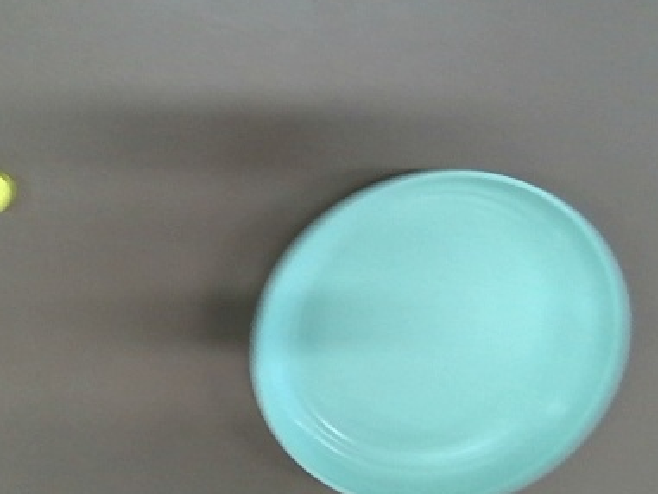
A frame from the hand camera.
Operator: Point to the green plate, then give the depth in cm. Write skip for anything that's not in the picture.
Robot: (446, 337), 37.2 cm
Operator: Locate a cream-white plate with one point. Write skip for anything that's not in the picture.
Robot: skip
